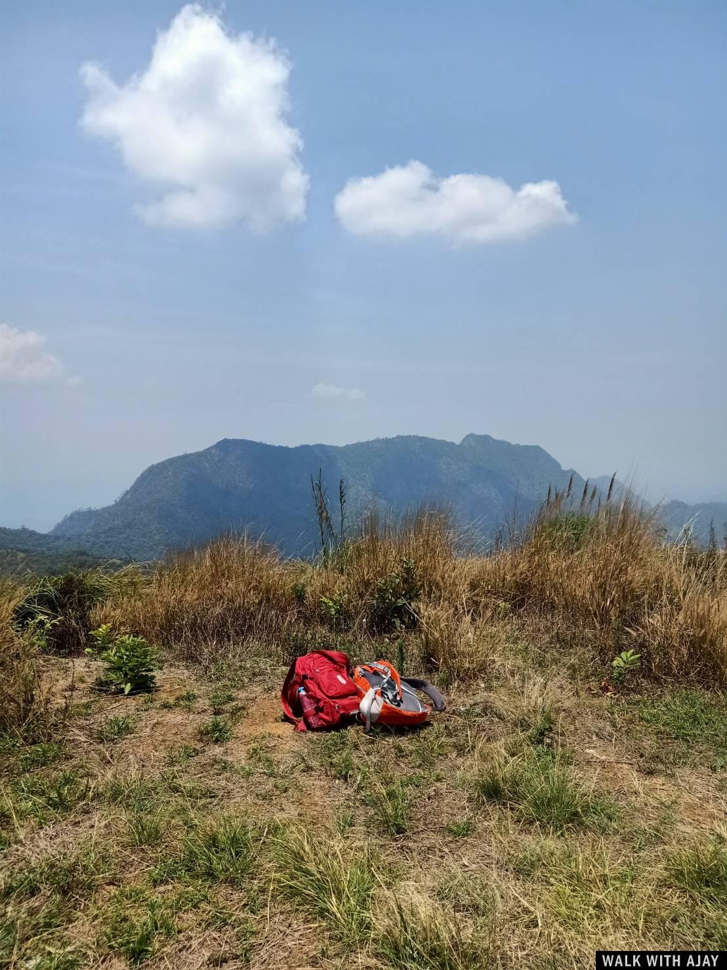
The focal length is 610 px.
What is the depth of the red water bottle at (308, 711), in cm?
412.9
